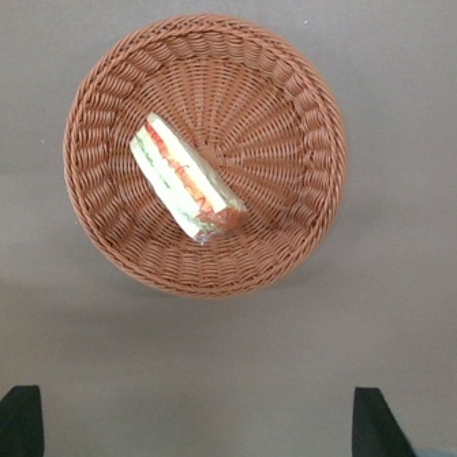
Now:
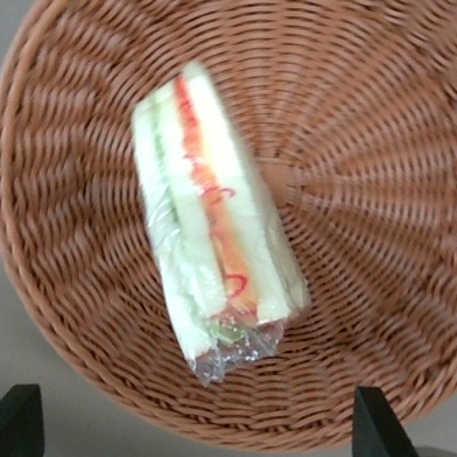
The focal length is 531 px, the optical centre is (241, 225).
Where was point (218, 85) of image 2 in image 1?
[166, 119]
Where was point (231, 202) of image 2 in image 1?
[189, 170]
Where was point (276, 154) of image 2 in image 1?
[205, 143]
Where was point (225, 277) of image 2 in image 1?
[196, 200]
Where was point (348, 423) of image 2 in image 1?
[286, 259]
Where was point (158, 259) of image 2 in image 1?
[166, 205]
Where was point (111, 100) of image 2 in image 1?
[115, 144]
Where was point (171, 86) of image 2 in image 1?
[144, 128]
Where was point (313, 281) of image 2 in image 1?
[247, 200]
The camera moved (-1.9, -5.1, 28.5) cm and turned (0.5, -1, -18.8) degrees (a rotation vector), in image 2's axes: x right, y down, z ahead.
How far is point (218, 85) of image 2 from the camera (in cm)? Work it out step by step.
Match in image 1: (166, 119)
Lens distortion: small
Corrected for the turn = (166, 119) rotated by (-0.5, 1, 18.8) degrees = (213, 107)
Disparity in y = 107 - 85 = 22 px
Pixels from centre = 107 - 225 = -118 px
Depth = (focal length * move down - pixels from centre * move ahead) / disparity = (531 * (-5.1) - (-118) * 28.5) / 22 = (-2708.1 - (-3363)) / 22 = 654.9 / 22 = 29.8 cm
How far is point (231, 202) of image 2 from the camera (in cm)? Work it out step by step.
Match in image 1: (189, 170)
Lens distortion: small
Corrected for the turn = (189, 170) rotated by (-0.5, 1, 18.8) degrees = (218, 162)
Disparity in y = 162 - 202 = -40 px
Pixels from centre = 162 - 225 = -63 px
Depth = (focal length * move down - pixels from centre * move ahead) / disparity = (531 * (-5.1) - (-63) * 28.5) / (-40) = (-2708.1 - (-1795.5)) / (-40) = -912.6 / (-40) = 22.8 cm
